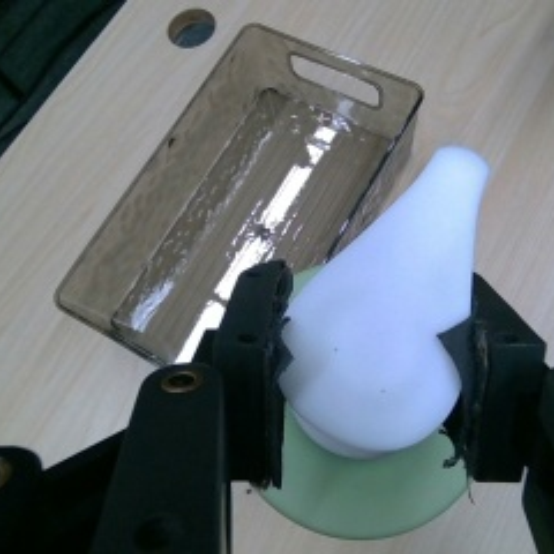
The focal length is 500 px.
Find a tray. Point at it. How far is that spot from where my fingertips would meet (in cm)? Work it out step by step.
Where the fingertips would meet: at (357, 305), depth ≈ 11.2 cm
Tray: at (261, 185), depth ≈ 43.3 cm
Forward = object depth − fingertip depth = 43.3 − 11.2 = 32.1 cm
Right of the fingertips ≈ -5.1 cm
Down from the fingertips ≈ -8.5 cm
Distance = √(forward² + right² + down²) = √(32.1² + (-5.1)² + (-8.5)²) = 33.6 cm
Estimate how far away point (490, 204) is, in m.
0.409
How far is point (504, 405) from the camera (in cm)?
8.1
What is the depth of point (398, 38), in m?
0.472
